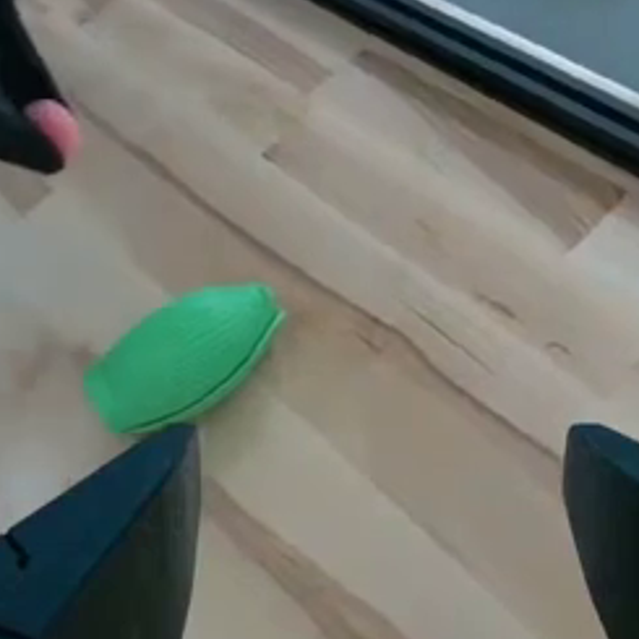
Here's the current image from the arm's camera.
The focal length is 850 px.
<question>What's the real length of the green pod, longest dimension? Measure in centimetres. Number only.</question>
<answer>8.8</answer>
